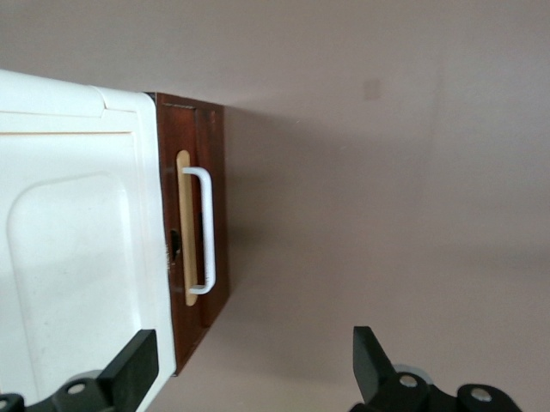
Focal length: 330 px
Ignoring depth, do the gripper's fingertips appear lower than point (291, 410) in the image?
no
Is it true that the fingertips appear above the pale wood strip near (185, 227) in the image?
no
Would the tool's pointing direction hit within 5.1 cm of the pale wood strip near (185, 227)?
no
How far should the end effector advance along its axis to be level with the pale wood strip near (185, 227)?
259 mm
